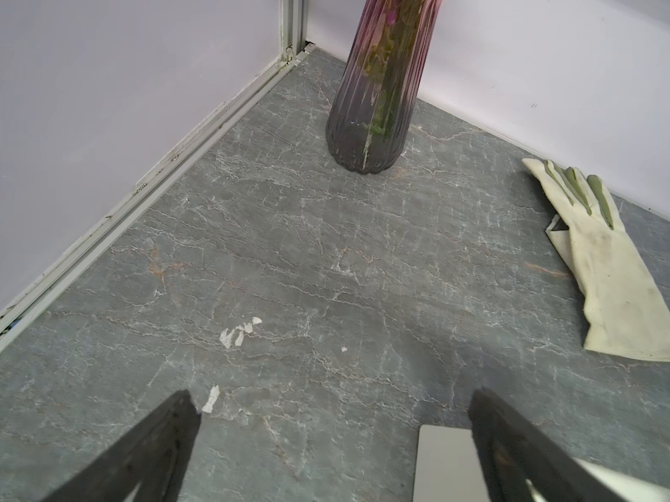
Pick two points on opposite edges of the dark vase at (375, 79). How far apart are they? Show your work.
Actual size ≈ 7.7 cm
Edge pixels: (344, 72), (417, 90)
Size in the image = sqrt((417 - 344)^2 + (90 - 72)^2) = 75 px
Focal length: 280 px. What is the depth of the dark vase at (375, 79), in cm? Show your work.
Depth = focal length * actual size / size in the image = 280 * 7.7 / 75 = 28.7 cm
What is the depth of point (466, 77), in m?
0.43
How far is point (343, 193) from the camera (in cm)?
35.0
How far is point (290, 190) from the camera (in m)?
0.34
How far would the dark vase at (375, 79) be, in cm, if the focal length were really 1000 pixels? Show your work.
Depth = focal length * actual size / size in the image = 1000 * 7.7 / 75 = 102.7 cm
